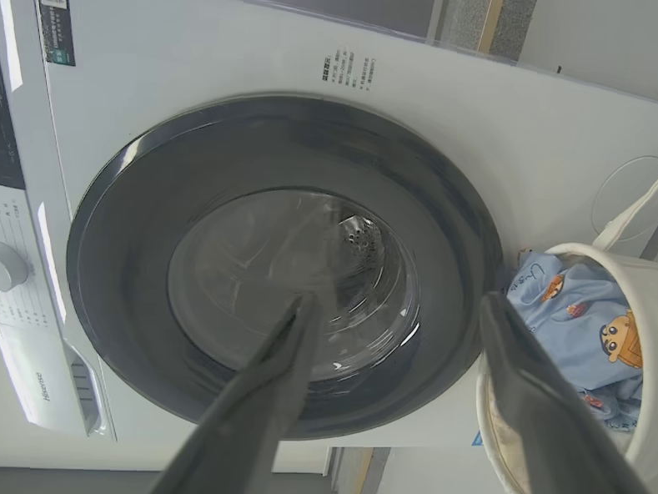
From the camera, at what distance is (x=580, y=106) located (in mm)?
392

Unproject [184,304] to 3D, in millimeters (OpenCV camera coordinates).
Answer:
(-167, 67, 521)

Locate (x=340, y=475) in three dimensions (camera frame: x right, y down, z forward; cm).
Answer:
(5.5, 108.5, 197.5)

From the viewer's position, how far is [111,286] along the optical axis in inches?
18.04

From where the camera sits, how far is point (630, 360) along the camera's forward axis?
340 millimetres

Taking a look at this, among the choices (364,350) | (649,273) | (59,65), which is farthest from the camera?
(364,350)

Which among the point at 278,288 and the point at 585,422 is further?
the point at 278,288

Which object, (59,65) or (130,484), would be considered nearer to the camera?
(59,65)

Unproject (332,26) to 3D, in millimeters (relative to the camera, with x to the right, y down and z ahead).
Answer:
(3, -192, 362)

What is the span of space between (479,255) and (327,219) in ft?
0.594

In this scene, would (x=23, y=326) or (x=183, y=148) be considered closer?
(x=183, y=148)

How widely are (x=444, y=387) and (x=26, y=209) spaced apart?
1.682 feet

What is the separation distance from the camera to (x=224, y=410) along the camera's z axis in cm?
7.6

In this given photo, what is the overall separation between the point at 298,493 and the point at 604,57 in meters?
2.137

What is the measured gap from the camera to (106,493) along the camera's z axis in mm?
1859

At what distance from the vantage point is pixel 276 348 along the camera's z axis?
0.091 metres

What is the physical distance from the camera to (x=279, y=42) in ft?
1.211

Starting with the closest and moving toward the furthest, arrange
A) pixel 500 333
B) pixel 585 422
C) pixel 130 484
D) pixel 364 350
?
pixel 585 422
pixel 500 333
pixel 364 350
pixel 130 484

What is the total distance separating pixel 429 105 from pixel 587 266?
9.28 inches

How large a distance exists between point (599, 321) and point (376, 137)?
0.918 feet

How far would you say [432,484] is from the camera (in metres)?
1.170

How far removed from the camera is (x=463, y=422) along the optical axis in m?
0.639

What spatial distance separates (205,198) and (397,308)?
277 mm
